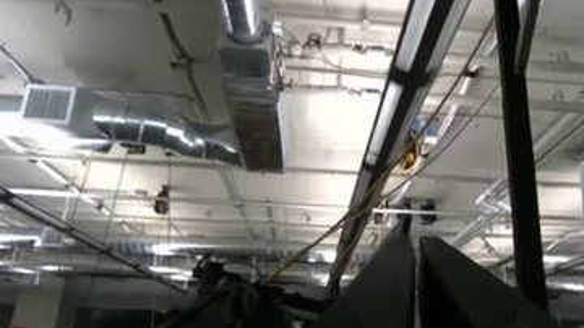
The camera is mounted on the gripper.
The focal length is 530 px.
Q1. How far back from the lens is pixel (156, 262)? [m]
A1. The estimated depth of pixel (156, 262) from the camera is 4.81 m.

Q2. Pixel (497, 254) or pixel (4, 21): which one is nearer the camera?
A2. Between pixel (497, 254) and pixel (4, 21), the one closer to the camera is pixel (4, 21).

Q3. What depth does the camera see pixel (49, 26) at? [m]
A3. The scene depth at pixel (49, 26) is 2.58 m.

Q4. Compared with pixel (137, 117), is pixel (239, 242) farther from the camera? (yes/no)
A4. yes

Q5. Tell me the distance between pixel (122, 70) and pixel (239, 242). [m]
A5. The direct distance between pixel (122, 70) and pixel (239, 242) works out to 2.35 m.

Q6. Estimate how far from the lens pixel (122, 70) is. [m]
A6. From where the picture was taken, pixel (122, 70) is about 2.87 m away.

